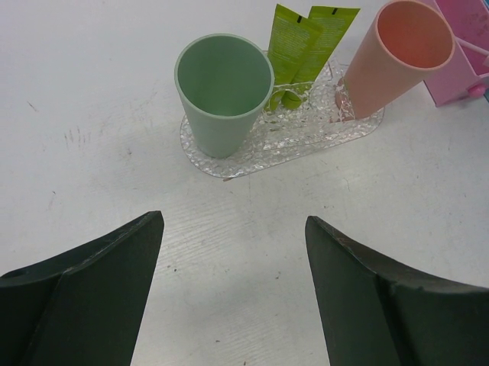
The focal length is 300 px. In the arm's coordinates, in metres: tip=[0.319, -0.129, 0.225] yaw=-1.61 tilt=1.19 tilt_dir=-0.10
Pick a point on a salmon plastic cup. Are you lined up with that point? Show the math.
Salmon plastic cup: at (408, 43)
Going straight down, the gripper lands at: (215, 253)
Offset right in the picture ≈ 0.212 m
Offset up in the picture ≈ 0.237 m
Picture right, in the arm's axes = (cos(yaw), sin(yaw)) = (cos(-1.61), sin(-1.61)) = (-0.039, -0.999)
Picture up, in the arm's axes = (-sin(yaw), cos(yaw)) = (0.999, -0.039)
Move = offset right × picture right + offset up × picture up = 0.212 × (-0.039, -0.999) + 0.237 × (0.999, -0.039) = (0.228, -0.221) m
Target = tip + move = (0.319, -0.129) + (0.228, -0.221) = (0.547, -0.350) m
Distance to move = √(0.228² + (-0.221)²) = 0.318 m
Lined up (within 0.02 m)? 0.318 ≥ 0.02, so no
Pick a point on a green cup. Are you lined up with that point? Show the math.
Green cup: at (225, 79)
Going straight down, the gripper lands at: (215, 253)
Offset right in the picture ≈ 0.000 m
Offset up in the picture ≈ 0.177 m
Picture right, in the arm's axes = (cos(yaw), sin(yaw)) = (cos(-1.61), sin(-1.61)) = (-0.039, -0.999)
Picture up, in the arm's axes = (-sin(yaw), cos(yaw)) = (0.999, -0.039)
Move = offset right × picture right + offset up × picture up = 0.000 × (-0.039, -0.999) + 0.177 × (0.999, -0.039) = (0.177, -0.007) m
Target = tip + move = (0.319, -0.129) + (0.177, -0.007) = (0.496, -0.136) m
Distance to move = √(0.177² + (-0.007)²) = 0.177 m
Lined up (within 0.02 m)? 0.177 ≥ 0.02, so no
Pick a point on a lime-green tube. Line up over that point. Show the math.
Lime-green tube: at (335, 20)
Going straight down, the gripper lands at: (215, 253)
Offset right in the picture ≈ 0.096 m
Offset up in the picture ≈ 0.201 m
Picture right, in the arm's axes = (cos(yaw), sin(yaw)) = (cos(-1.61), sin(-1.61)) = (-0.039, -0.999)
Picture up, in the arm's axes = (-sin(yaw), cos(yaw)) = (0.999, -0.039)
Move = offset right × picture right + offset up × picture up = 0.096 × (-0.039, -0.999) + 0.201 × (0.999, -0.039) = (0.197, -0.104) m
Target = tip + move = (0.319, -0.129) + (0.197, -0.104) = (0.516, -0.233) m
Distance to move = √(0.197² + (-0.104)²) = 0.223 m
Lined up before moving (within 0.02 m)? 0.223 ≥ 0.02, so no
